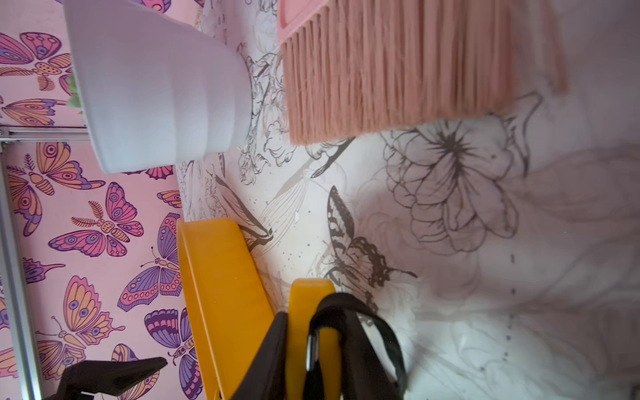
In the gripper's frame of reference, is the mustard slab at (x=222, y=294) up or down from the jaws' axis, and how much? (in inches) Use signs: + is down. 3.5
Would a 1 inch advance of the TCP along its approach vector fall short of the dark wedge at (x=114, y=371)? Yes
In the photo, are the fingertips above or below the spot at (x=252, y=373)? Above
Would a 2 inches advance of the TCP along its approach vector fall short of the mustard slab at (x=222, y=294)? Yes
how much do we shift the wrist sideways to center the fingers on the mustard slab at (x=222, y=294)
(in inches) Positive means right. -3.6
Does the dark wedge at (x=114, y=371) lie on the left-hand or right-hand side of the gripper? left
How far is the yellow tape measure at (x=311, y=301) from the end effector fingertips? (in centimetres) 1.6
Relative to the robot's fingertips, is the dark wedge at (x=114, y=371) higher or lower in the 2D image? Lower
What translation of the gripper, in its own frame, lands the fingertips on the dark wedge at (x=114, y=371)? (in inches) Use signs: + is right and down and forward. [-8.0, 6.3, 2.5]
